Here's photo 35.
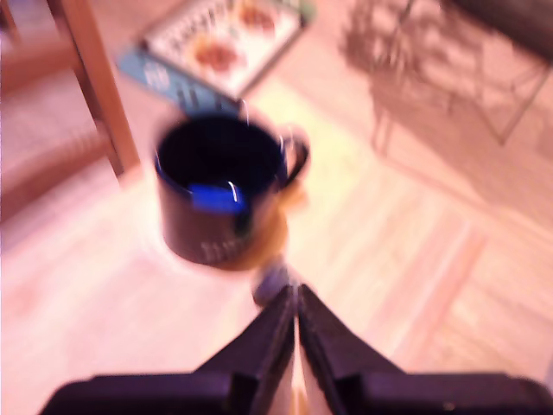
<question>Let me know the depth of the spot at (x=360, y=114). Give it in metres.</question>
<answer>Close to 1.410 m.</answer>
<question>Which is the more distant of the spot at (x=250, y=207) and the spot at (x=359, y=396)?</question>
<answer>The spot at (x=250, y=207) is further.</answer>
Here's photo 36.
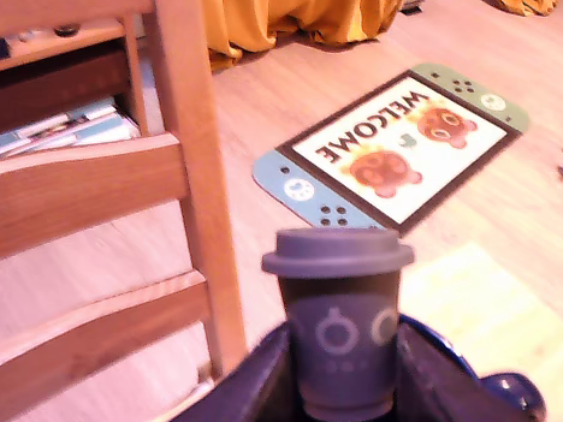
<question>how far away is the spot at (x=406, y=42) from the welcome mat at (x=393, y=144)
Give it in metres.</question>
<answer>Straight line: 0.559 m.</answer>
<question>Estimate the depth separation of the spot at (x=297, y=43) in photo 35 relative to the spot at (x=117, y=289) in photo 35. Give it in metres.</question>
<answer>Roughly 1.248 m.</answer>
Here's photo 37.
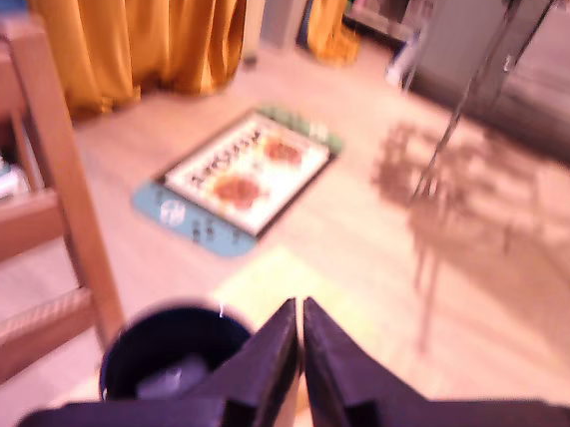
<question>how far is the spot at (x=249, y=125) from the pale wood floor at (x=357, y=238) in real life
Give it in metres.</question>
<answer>Around 0.644 m, point to point.</answer>
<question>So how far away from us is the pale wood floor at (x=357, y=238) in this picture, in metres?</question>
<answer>That's 1.404 m.</answer>
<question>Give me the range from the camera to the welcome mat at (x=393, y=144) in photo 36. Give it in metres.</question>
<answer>About 1.467 m from the camera.</answer>
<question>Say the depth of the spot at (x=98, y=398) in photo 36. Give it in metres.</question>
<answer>Its depth is about 0.963 m.</answer>
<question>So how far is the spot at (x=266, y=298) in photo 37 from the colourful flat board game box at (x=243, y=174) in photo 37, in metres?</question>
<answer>Close to 1.175 m.</answer>
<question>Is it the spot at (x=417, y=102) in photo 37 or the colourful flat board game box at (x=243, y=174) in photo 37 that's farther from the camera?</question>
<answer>the spot at (x=417, y=102) in photo 37</answer>
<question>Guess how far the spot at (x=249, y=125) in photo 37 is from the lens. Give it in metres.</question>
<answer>1.738 m from the camera.</answer>
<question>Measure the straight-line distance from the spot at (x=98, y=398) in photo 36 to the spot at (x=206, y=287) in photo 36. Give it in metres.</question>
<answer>roughly 0.625 m</answer>
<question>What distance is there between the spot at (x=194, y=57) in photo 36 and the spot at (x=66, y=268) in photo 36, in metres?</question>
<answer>I'd say 0.910 m.</answer>
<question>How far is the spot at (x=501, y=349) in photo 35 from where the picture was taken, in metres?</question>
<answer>The spot at (x=501, y=349) in photo 35 sits about 0.318 m away.</answer>
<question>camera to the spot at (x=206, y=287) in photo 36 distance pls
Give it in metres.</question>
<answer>0.455 m from the camera.</answer>
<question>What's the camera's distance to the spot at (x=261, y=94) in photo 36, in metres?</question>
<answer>1.595 m or so.</answer>
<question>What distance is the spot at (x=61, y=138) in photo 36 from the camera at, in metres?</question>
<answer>Approximately 1.172 m.</answer>
